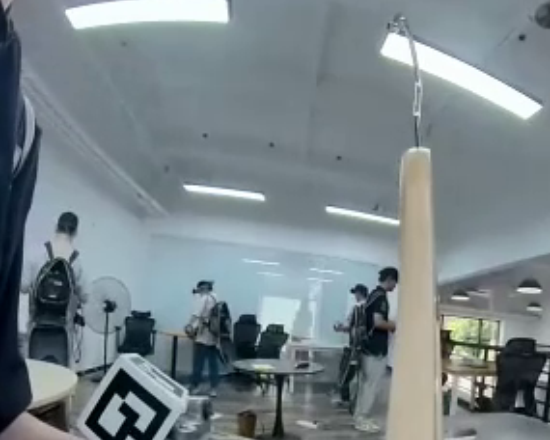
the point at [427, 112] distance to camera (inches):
146
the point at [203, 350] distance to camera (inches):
170
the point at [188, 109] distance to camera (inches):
203
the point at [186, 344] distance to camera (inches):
210
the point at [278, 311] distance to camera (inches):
236
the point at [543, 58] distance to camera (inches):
82
